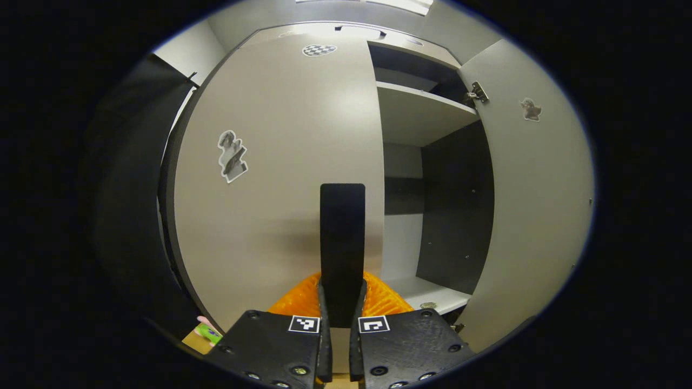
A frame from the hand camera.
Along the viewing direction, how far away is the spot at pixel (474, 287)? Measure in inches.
About 9.1 inches.

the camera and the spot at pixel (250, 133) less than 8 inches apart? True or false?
True

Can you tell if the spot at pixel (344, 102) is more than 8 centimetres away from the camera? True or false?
True

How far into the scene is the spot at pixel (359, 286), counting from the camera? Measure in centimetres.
10.6 centimetres, roughly.

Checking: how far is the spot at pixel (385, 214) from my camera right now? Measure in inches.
18.1 inches or so.

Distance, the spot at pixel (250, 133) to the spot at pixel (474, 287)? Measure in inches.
My estimate is 18.3 inches.

